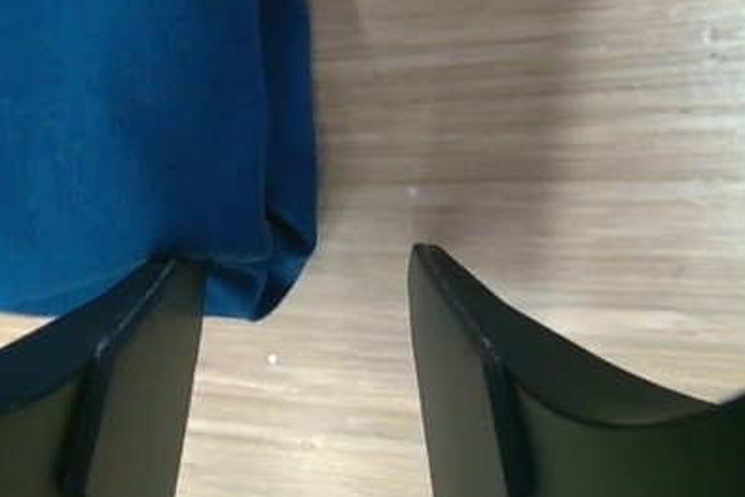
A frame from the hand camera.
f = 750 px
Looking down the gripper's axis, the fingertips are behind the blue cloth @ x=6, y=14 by 36 mm.
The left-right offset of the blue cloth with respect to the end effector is 59 mm left.
